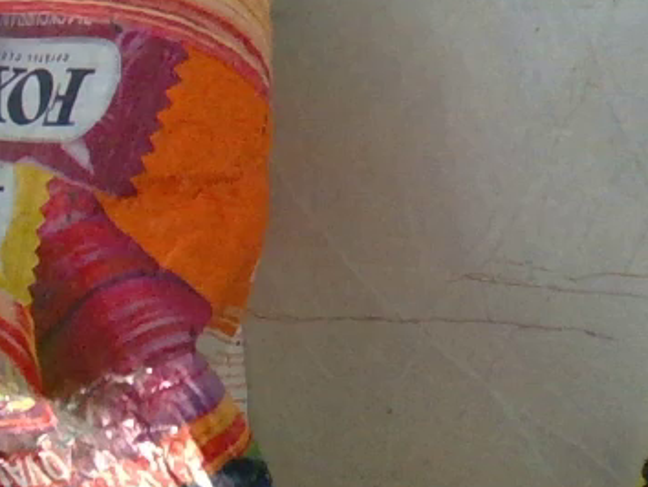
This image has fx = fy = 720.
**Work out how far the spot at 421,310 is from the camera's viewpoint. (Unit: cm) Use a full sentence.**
The z-distance from the camera to the spot at 421,310 is 11.1 centimetres.

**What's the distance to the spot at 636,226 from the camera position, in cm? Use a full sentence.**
Measured from the camera, the spot at 636,226 is 9.8 centimetres away.

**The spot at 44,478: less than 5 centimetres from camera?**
No

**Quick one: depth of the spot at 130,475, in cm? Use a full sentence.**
Measured from the camera, the spot at 130,475 is 8.1 centimetres away.

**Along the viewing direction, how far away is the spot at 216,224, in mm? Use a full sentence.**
The range from the camera to the spot at 216,224 is 70 millimetres.

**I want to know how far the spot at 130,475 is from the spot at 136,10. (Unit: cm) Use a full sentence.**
A straight line from the spot at 130,475 to the spot at 136,10 would be 5.1 centimetres long.

